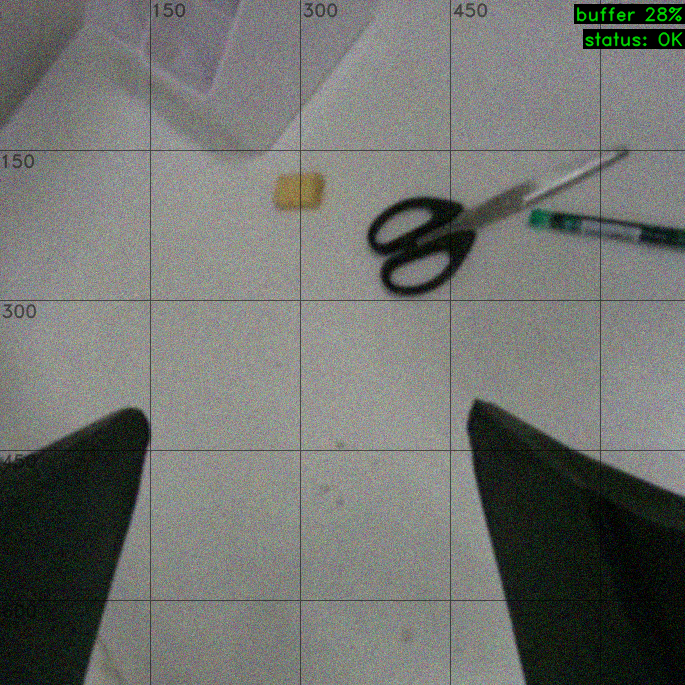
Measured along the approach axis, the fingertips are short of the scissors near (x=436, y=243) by 7.3 inches.
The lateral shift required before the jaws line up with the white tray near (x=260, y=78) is 1.5 inches to the left.
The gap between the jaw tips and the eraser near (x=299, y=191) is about 10.8 inches.
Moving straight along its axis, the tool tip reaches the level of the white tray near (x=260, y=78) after 12.1 inches.
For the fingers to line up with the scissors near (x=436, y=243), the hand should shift 2.9 inches to the right.
